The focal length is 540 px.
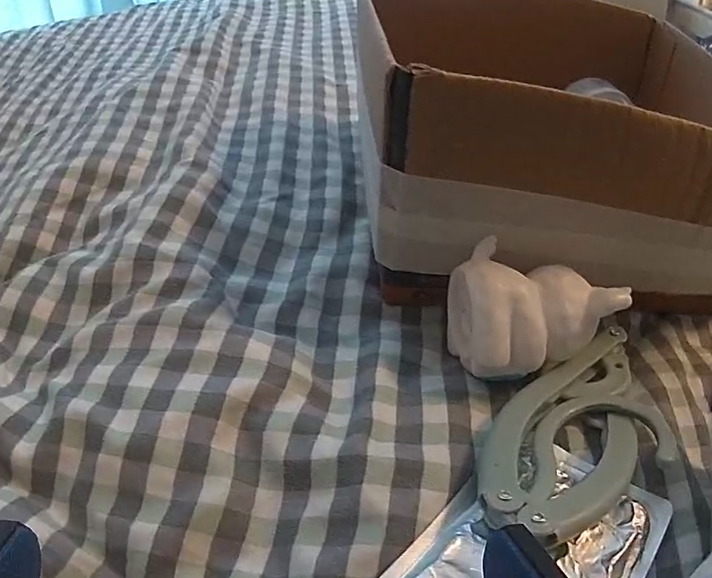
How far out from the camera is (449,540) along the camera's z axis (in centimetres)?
14.0

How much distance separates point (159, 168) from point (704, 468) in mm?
310

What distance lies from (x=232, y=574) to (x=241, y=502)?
0.024 m

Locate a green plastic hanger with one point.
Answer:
(570, 439)

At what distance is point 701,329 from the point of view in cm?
24.4

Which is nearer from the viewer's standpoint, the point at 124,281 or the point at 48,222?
the point at 124,281

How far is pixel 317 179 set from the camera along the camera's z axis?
315 mm

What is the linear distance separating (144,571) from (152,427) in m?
0.048

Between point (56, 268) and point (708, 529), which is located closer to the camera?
point (708, 529)

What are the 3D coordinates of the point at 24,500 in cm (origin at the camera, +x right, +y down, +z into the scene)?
(-11.1, 6.9, 14.6)

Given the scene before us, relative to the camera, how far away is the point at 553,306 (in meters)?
0.193

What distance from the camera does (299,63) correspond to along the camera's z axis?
16.92 inches

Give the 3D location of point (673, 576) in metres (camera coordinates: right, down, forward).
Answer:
(0.105, 0.083, 0.131)

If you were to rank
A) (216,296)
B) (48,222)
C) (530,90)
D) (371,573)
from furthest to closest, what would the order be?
(48,222) > (216,296) > (530,90) > (371,573)

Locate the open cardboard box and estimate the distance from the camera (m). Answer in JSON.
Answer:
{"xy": [570, 194], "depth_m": 0.197}

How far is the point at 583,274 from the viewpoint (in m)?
0.225

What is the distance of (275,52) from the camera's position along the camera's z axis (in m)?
0.445

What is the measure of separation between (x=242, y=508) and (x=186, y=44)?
1.362 feet

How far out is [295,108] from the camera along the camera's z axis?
37.4cm
